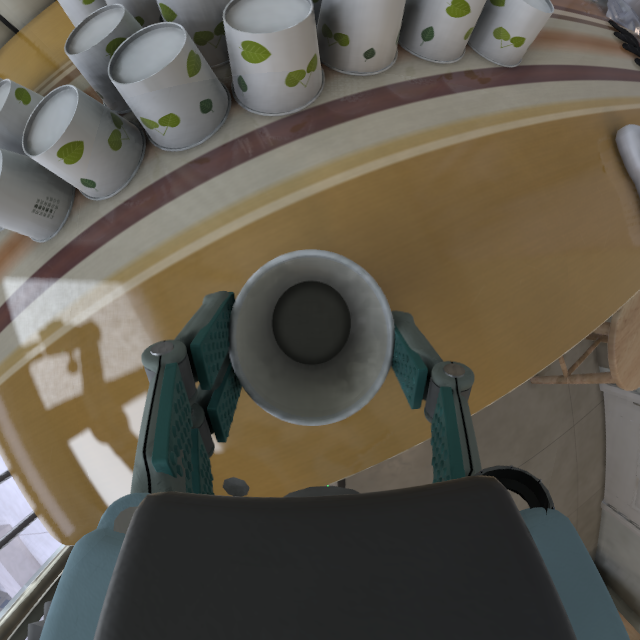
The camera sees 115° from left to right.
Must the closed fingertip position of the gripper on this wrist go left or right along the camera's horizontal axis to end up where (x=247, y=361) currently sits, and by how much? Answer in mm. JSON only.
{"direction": "left", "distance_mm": 29}

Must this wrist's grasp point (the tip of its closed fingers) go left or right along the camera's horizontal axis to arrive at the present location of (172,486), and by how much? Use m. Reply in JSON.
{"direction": "left", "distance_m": 0.026}

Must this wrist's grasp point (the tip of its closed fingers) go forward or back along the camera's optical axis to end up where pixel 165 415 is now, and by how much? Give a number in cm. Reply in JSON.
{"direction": "back", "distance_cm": 6.9}

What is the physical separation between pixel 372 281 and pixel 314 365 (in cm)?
9.0

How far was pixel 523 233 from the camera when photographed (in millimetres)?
210

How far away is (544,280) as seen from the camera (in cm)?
21.4

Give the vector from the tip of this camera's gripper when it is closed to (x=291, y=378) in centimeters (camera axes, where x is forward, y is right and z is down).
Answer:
(3.7, -1.2, 1.9)

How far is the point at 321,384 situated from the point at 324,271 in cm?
5.9

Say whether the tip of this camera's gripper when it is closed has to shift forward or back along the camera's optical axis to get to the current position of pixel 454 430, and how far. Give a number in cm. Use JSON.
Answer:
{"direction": "back", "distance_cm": 5.8}

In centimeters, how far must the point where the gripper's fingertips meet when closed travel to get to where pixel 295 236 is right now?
10.1

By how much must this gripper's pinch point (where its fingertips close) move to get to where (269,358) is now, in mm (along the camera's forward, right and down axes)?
(37, -24, 8)

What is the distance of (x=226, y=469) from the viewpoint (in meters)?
0.217

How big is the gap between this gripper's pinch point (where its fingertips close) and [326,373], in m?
0.051

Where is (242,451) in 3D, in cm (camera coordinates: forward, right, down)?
(21.6, -5.7, 9.7)

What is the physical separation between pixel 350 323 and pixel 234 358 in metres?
0.091

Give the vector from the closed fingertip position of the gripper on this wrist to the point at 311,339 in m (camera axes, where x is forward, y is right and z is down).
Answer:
(0.066, -0.002, 0.000)

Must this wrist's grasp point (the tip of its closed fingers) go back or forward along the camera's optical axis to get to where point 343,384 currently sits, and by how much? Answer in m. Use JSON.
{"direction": "forward", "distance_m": 0.023}

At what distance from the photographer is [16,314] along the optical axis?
20.1 cm

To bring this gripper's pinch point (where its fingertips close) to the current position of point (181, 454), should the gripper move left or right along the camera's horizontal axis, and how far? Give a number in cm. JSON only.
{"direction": "left", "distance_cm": 2.8}

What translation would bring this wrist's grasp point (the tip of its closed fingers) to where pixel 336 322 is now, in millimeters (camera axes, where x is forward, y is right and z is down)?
(65, 14, -11)
